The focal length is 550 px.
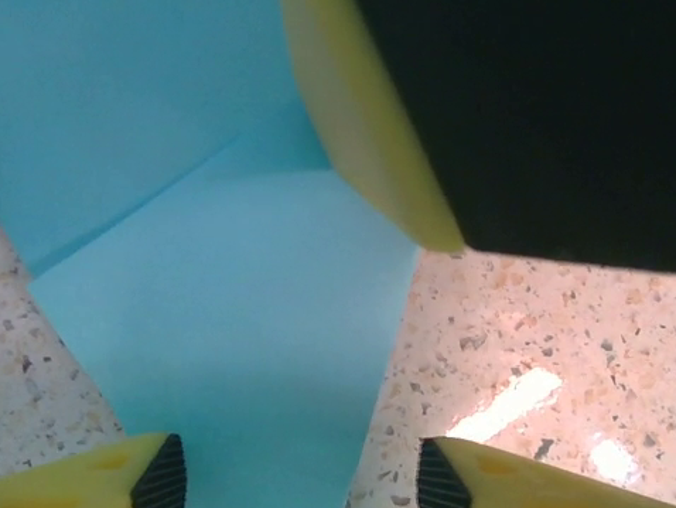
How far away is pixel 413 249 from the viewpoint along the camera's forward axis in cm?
12.4

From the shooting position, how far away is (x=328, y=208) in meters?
0.12

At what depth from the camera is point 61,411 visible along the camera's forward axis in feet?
0.36

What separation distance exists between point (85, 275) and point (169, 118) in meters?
0.04

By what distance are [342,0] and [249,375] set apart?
0.09 metres

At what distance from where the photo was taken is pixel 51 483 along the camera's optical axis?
69 mm

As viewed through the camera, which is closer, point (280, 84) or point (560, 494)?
point (560, 494)

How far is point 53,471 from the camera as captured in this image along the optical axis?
7.1cm

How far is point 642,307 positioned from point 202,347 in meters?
0.10

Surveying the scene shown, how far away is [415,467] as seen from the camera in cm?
12.1

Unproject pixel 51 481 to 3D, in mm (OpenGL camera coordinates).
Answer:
(-37, -30, -69)

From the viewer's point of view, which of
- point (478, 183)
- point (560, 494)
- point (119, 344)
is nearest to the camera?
point (478, 183)

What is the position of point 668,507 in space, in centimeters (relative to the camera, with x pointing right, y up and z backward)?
(4.0, -3.1, -6.9)

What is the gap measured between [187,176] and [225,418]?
0.170ft

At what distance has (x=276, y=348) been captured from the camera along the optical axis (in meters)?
0.12

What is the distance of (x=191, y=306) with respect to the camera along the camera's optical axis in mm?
114

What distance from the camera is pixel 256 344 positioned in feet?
0.38

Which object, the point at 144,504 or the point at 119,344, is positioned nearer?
the point at 144,504

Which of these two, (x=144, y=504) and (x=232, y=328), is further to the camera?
(x=232, y=328)

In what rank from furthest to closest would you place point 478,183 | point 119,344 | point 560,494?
point 119,344, point 560,494, point 478,183

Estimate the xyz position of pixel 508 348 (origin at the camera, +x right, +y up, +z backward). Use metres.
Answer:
(0.038, -0.021, -0.126)

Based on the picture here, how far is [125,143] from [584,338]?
11.1 cm

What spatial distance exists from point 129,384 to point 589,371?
102 millimetres
